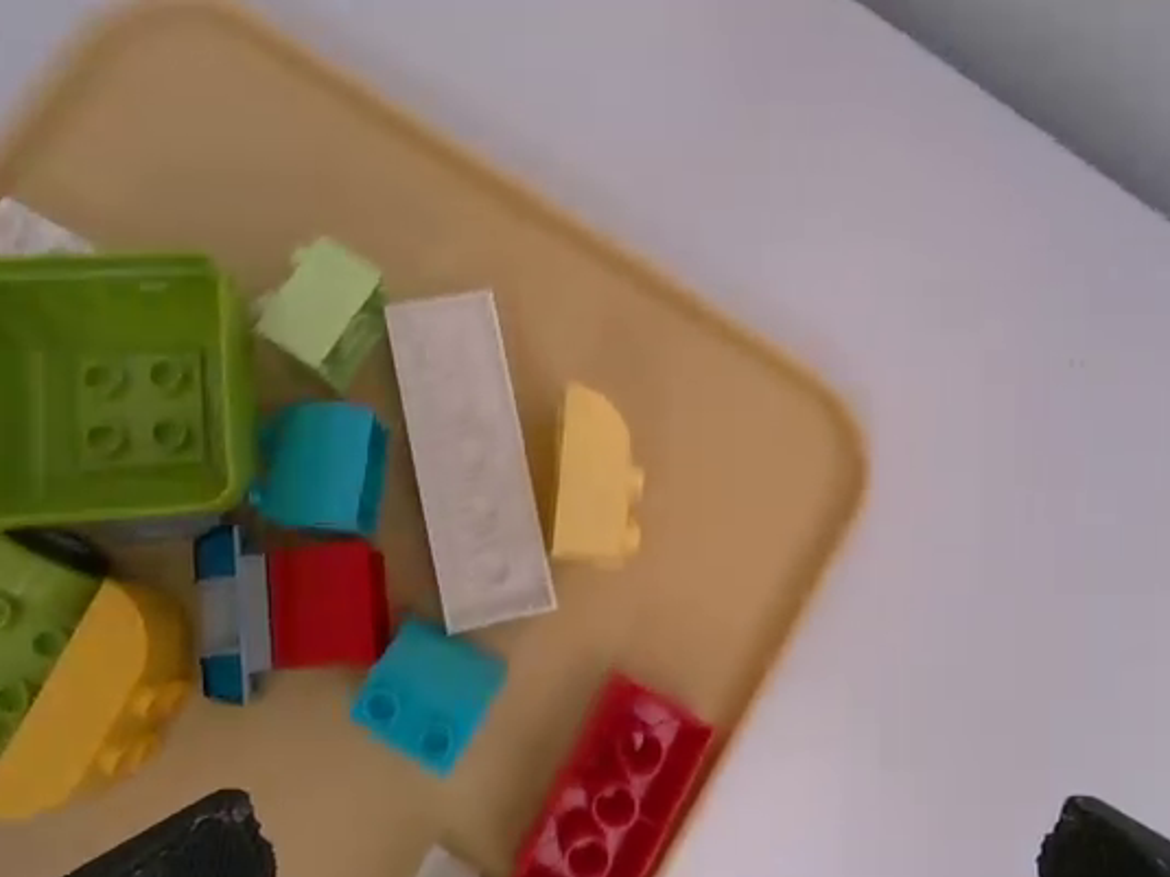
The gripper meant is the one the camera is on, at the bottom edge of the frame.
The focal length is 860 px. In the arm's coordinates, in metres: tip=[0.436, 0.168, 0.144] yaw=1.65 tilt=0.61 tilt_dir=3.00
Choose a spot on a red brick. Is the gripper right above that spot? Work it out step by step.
Red brick: pixel (619, 808)
Where the gripper would land: (568, 723)
Gap right in the picture ≈ 0.013 m
Gap up in the picture ≈ -0.022 m
Picture right, in the arm's axes = (cos(yaw), sin(yaw)) = (cos(1.65), sin(1.65)) = (-0.079, 0.997)
Picture up, in the arm's axes = (-sin(yaw), cos(yaw)) = (-0.997, -0.079)
Move = gap right × picture right + gap up × picture up = 0.013 × (-0.079, 0.997) + (-0.022) × (-0.997, -0.079) = (0.021, 0.015) m
New position = tip + move = (0.436, 0.168) + (0.021, 0.015) = (0.457, 0.183) m
Length of the move = √(0.021² + 0.015²) = 0.026 m
Lined up (within 0.02 m)? 0.026 ≥ 0.02, so no
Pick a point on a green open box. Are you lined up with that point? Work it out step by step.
Green open box: pixel (141, 438)
Where the gripper would land: (568, 723)
Gap right in the picture ≈ -0.116 m
Gap up in the picture ≈ 0.078 m
Picture right, in the arm's axes = (cos(yaw), sin(yaw)) = (cos(1.65), sin(1.65)) = (-0.079, 0.997)
Picture up, in the arm's axes = (-sin(yaw), cos(yaw)) = (-0.997, -0.079)
Move = gap right × picture right + gap up × picture up = -0.116 × (-0.079, 0.997) + 0.078 × (-0.997, -0.079) = (-0.069, -0.122) m
New position = tip + move = (0.436, 0.168) + (-0.069, -0.122) = (0.367, 0.046) m
Length of the move = √((-0.069)² + (-0.122)²) = 0.140 m
Lined up (within 0.02 m)? 0.140 ≥ 0.02, so no
